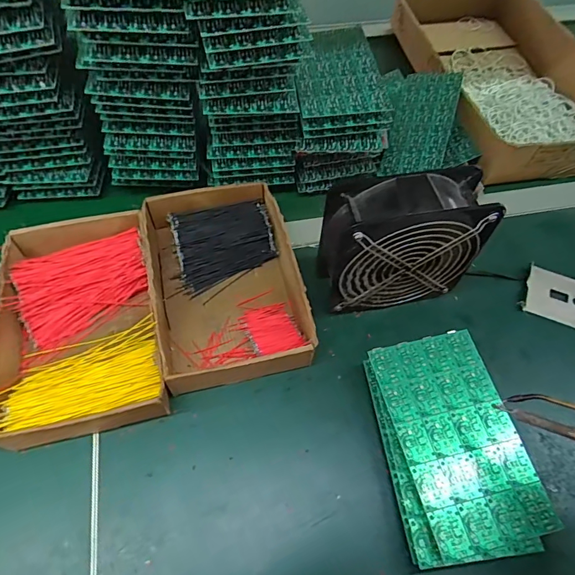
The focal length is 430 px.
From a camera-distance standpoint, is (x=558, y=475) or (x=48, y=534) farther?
(x=558, y=475)

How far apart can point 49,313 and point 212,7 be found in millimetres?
341

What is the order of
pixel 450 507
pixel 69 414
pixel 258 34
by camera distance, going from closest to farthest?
pixel 450 507
pixel 69 414
pixel 258 34

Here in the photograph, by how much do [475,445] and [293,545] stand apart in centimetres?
17.9

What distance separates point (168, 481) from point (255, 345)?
0.480ft

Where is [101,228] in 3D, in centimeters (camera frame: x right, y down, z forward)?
(-21.6, -6.9, 50.3)

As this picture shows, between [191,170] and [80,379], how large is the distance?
0.935 ft

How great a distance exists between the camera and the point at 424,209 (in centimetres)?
37.1

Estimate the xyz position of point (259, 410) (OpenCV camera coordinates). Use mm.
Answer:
(-27, 121, 423)

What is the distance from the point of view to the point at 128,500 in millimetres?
377

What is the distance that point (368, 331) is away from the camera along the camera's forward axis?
0.481 meters

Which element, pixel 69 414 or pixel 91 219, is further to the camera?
pixel 91 219

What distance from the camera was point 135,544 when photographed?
36.0cm

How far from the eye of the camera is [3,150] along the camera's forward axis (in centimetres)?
51.6

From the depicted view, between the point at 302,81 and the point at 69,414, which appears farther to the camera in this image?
the point at 302,81

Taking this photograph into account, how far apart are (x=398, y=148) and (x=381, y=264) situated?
27.2cm

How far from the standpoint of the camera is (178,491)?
0.384 m

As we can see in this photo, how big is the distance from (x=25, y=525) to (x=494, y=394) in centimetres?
43.1

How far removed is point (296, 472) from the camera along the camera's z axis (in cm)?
39.8

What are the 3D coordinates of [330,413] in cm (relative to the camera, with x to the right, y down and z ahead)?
(4.3, 12.4, 42.6)

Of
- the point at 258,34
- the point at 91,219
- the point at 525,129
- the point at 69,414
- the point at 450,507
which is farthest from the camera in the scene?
the point at 525,129

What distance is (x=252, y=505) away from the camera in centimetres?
38.4

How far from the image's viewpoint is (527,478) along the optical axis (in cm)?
36.2
